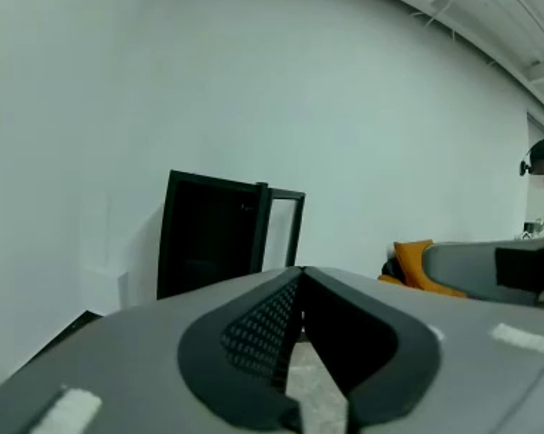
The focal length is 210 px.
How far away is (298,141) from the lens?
120.6cm

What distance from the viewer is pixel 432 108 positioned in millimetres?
1231

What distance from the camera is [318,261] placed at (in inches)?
53.06

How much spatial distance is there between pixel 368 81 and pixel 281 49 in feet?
2.086

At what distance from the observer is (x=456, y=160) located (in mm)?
1320

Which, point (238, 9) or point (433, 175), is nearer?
point (238, 9)

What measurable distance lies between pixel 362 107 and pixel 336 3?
862mm

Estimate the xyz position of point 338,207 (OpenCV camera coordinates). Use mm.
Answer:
(409, -54, 1298)

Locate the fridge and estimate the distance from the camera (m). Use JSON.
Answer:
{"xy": [211, 232], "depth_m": 1.146}

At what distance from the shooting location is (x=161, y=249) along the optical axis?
84.4 cm

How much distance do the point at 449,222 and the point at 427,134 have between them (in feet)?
2.454

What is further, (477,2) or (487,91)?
(487,91)

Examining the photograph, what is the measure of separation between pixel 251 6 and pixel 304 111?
837 mm

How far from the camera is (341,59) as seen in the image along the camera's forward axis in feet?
3.684

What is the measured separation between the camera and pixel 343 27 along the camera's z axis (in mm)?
1074

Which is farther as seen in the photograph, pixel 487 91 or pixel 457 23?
pixel 487 91

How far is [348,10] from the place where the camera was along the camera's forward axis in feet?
3.426

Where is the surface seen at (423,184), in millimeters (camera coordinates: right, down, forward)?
(1106, -201, 1325)
